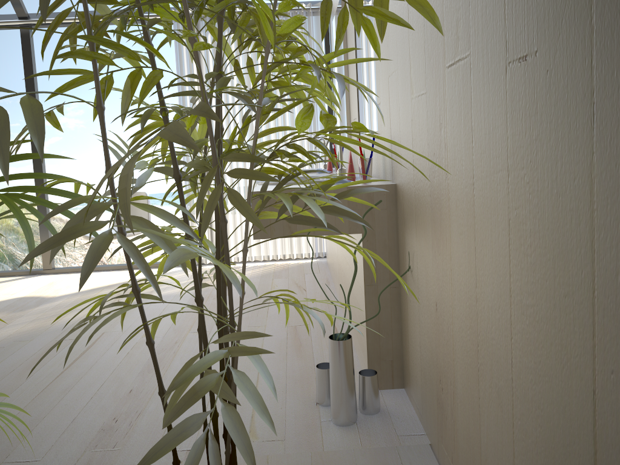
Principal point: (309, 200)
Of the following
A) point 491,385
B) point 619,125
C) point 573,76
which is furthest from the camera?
point 491,385

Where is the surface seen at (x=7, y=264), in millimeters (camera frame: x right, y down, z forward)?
(-7393, 1563, 13102)

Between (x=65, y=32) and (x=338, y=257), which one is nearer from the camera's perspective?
(x=65, y=32)

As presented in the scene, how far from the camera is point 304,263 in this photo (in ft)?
14.6

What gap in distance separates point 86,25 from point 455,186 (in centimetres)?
85

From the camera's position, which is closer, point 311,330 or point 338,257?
point 311,330

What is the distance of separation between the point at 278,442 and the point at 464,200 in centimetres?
101

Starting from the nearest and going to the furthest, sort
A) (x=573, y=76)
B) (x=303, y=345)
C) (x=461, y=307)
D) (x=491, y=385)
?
(x=573, y=76), (x=491, y=385), (x=461, y=307), (x=303, y=345)

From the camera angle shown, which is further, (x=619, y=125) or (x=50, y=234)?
(x=50, y=234)

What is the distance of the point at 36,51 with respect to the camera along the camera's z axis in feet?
43.5

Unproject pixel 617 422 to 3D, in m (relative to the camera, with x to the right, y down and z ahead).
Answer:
(0.37, 0.27, 0.65)

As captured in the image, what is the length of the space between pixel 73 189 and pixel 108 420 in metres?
13.2

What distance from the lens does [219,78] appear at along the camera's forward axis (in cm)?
84

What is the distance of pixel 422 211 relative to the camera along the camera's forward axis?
1574 mm

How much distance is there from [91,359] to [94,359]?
2 cm

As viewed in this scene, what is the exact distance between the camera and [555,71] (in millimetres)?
753

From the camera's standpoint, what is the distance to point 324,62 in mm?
813

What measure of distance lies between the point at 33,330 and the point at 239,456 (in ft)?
6.25

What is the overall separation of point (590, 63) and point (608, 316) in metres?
0.31

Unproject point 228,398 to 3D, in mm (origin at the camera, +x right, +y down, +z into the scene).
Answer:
(-104, 254, 686)

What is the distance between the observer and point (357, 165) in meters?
3.09

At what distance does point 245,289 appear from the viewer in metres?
3.65

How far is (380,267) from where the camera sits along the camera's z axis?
198 cm
